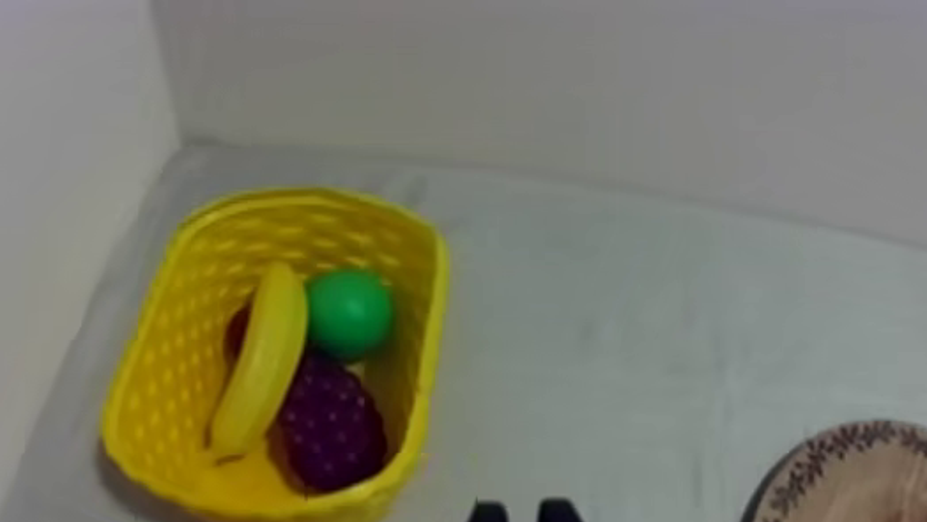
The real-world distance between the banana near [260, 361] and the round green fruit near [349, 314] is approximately 69 millimeters.
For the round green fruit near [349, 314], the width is 59 millimeters.
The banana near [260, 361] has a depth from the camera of 410 millimeters.
